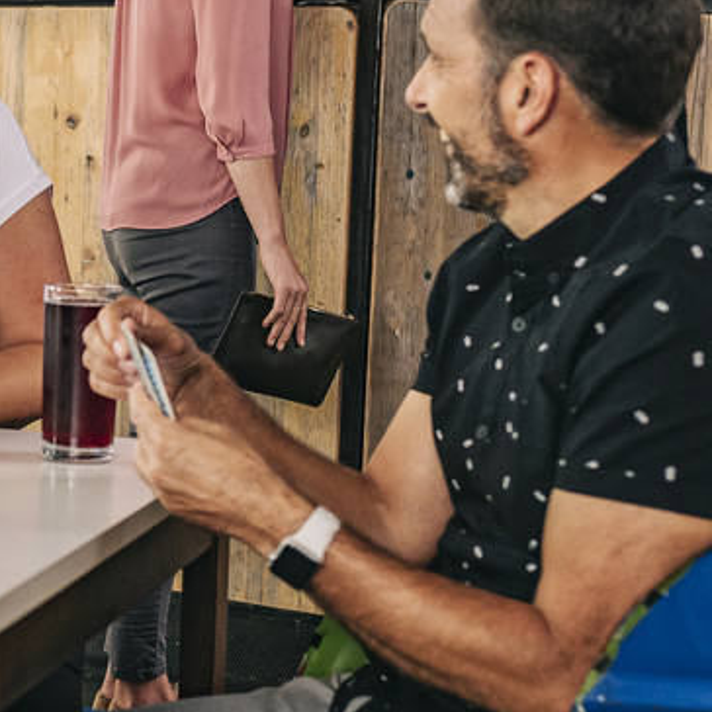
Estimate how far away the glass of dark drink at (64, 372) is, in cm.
160.4
